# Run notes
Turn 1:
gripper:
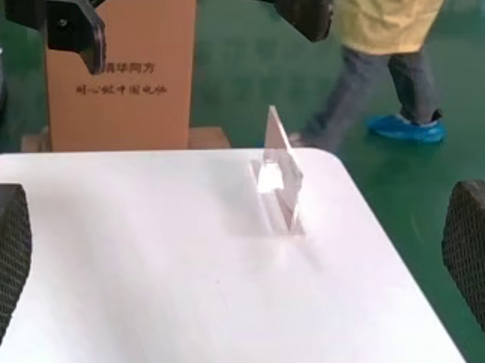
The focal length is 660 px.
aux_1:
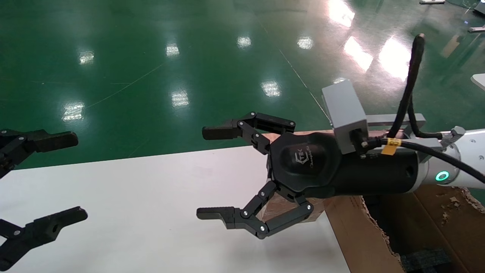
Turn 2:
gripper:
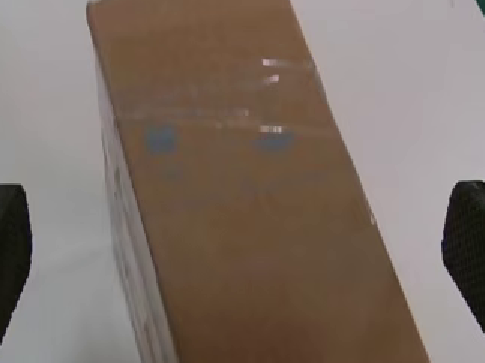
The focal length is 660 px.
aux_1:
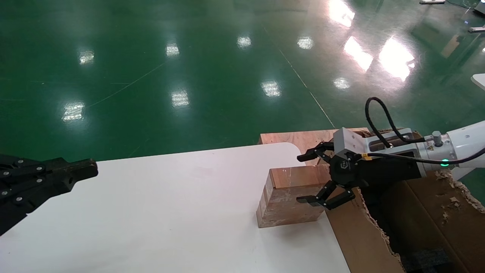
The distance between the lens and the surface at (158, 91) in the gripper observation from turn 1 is 5.3 ft.
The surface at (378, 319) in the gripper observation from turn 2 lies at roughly 0.5 ft from the camera.
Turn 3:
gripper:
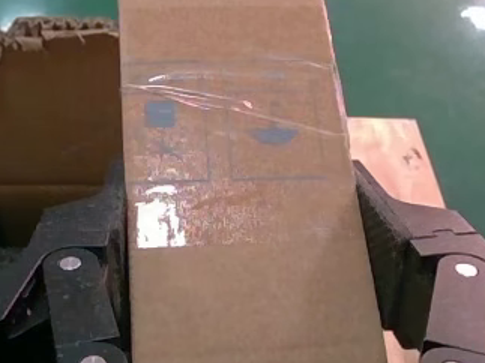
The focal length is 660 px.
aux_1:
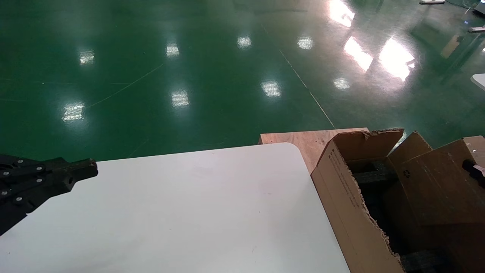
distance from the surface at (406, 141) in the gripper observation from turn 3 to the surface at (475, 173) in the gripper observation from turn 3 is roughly 0.9 ft
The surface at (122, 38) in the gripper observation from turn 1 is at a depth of 5.0 ft.
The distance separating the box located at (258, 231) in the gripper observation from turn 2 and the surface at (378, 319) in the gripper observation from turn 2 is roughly 0.1 ft.
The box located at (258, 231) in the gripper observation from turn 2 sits 0.5 ft from the camera.
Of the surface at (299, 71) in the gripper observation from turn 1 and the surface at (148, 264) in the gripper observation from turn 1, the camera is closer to the surface at (148, 264) in the gripper observation from turn 1.
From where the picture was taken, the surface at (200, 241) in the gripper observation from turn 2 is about 0.5 ft away.
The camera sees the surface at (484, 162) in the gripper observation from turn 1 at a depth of 7.9 ft.
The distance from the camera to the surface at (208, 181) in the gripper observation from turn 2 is 0.5 ft.
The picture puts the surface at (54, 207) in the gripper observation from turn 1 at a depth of 3.0 ft.
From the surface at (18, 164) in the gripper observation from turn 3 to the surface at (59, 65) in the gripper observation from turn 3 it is 0.3 ft.
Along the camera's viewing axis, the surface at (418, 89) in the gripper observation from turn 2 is 1.4 ft out.
